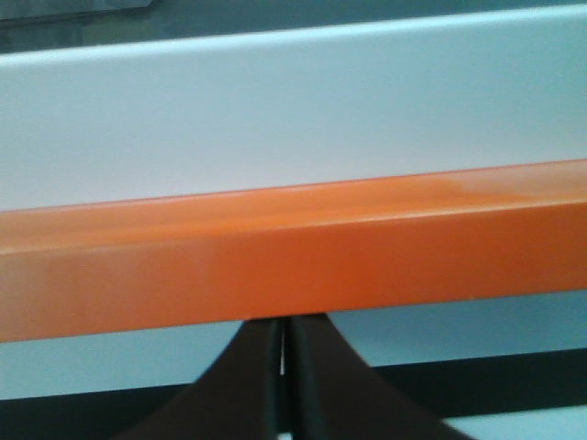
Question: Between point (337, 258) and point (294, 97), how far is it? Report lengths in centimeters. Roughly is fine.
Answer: 5cm

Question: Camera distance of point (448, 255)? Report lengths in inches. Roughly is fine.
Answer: 4in

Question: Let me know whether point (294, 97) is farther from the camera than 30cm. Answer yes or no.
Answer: no

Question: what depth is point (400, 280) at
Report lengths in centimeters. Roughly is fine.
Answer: 10cm

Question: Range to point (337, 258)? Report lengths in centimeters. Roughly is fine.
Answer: 9cm

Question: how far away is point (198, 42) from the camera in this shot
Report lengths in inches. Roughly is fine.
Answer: 5in

